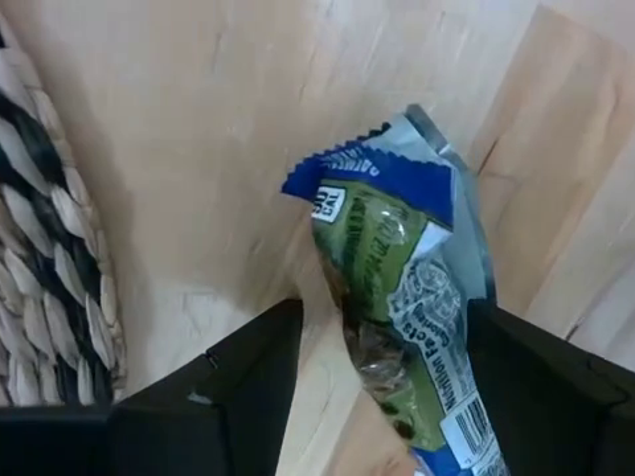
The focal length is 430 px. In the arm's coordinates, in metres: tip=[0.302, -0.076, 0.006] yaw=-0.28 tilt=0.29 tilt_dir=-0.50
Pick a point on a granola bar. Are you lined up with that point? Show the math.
Granola bar: at (396, 286)
Spot straight below the gripper: (383, 316)
Offset right in the image ≈ -0.006 m, after correcting for the viewing angle (in raw pixels, the point is right of the landing spot)
Offset up in the image ≈ 0.022 m
Image right, in the arm's axes = (cos(yaw), sin(yaw)) = (cos(-0.28), sin(-0.28)) = (0.961, -0.276)
Image up, in the arm's axes = (-sin(yaw), cos(yaw)) = (0.276, 0.961)
Move = offset right × image right + offset up × image up = -0.006 × (0.961, -0.276) + 0.022 × (0.276, 0.961) = (0.000, 0.023) m
Target = tip + move = (0.302, -0.076) + (0.000, 0.023) = (0.302, -0.053) m
Distance to move = √(0.000² + 0.023²) = 0.023 m
Lined up (within 0.02 m)? 0.023 ≥ 0.02, so no
